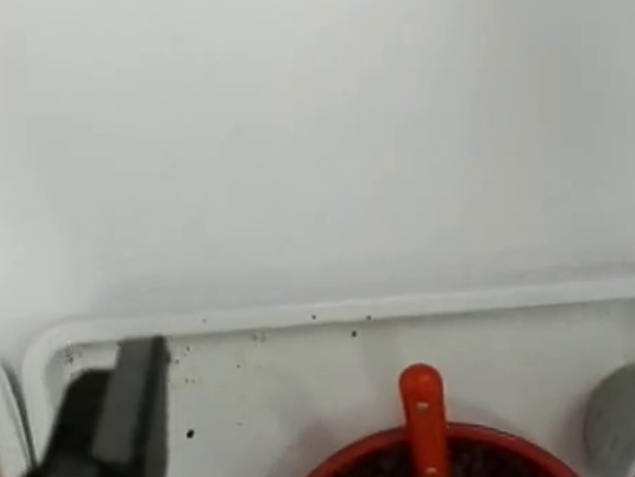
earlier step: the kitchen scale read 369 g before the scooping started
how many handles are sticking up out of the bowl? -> just one
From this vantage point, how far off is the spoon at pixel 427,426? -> 17.4 in
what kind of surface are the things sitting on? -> they're on a white tray with a raised rim.
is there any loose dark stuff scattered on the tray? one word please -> yes
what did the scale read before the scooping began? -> 369 g
